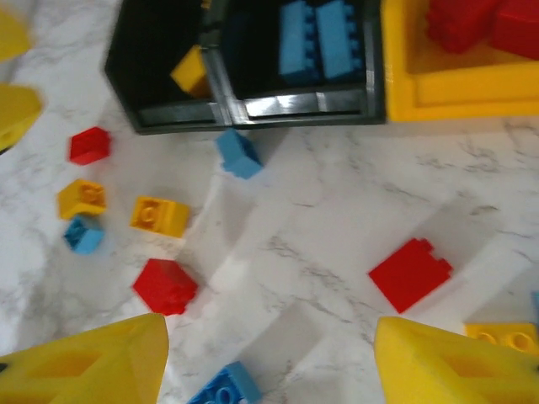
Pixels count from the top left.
Prompt: If a person has spotted the red lego @ (410, 273), is looking rightward in the picture the right advice for finding the small yellow brick @ (519, 336)?
[A] no [B] yes
Response: [B] yes

Prompt: Suppose the small yellow brick @ (519, 336) and the red lego @ (410, 273) swapped spots. In the image, which side of the red lego @ (410, 273) would the small yellow brick @ (519, 336) then be on: right or left?
[A] left [B] right
Response: [A] left

